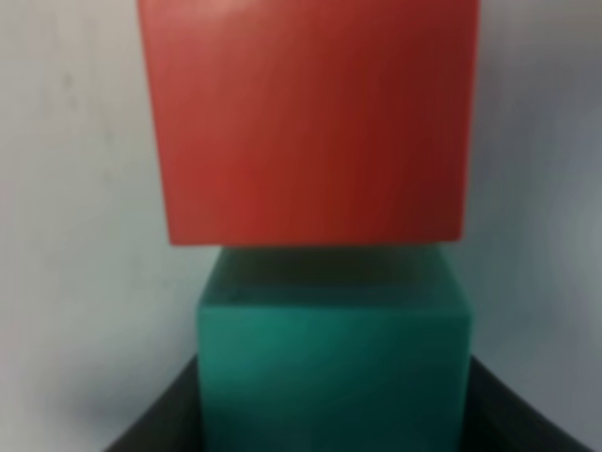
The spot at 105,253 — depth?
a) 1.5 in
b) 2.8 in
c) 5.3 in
c
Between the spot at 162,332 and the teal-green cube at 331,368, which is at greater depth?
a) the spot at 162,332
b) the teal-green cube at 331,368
a
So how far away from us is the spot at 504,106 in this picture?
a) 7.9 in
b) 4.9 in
b
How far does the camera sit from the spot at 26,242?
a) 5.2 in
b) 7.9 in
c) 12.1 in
a
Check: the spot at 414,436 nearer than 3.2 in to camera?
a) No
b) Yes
a
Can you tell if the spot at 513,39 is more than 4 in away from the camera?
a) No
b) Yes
b
